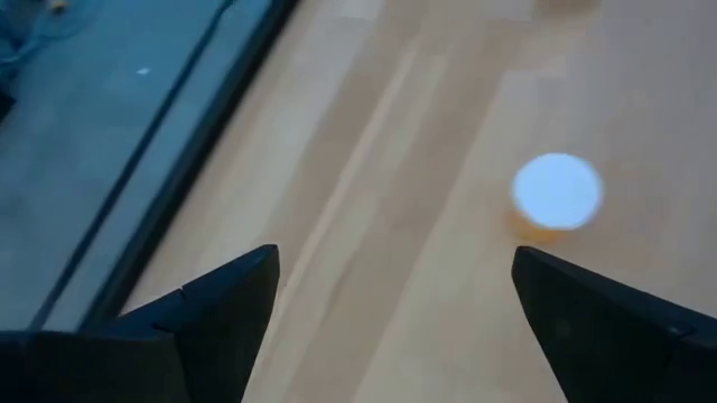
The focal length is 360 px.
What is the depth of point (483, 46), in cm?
32.3
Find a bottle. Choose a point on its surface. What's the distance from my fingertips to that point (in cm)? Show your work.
Where the fingertips would meet: pixel (395, 268), depth ≈ 11.0 cm
Bottle: pixel (556, 193), depth ≈ 20.5 cm
Forward = object depth - fingertip depth = 20.5 - 11.0 = 9.5 cm
Right of the fingertips ≈ 10.0 cm
Down from the fingertips ≈ -2.6 cm
Total distance = sqrt(forward^2 + right^2 + down^2) = sqrt(9.5^2 + 10.0^2 + (-2.6)^2) = 14.0 cm
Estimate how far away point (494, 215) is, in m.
0.28
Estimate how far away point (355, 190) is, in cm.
31.7
